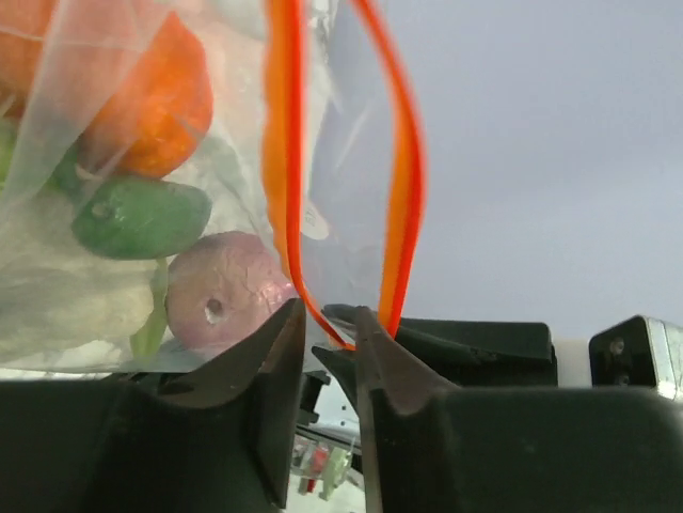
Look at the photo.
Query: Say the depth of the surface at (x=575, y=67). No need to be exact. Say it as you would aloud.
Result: twenty-five inches
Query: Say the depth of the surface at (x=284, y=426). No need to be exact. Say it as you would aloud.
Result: four inches
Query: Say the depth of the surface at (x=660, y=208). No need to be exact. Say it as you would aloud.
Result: twenty-two inches
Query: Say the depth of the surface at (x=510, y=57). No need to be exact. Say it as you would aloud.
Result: twenty-six inches
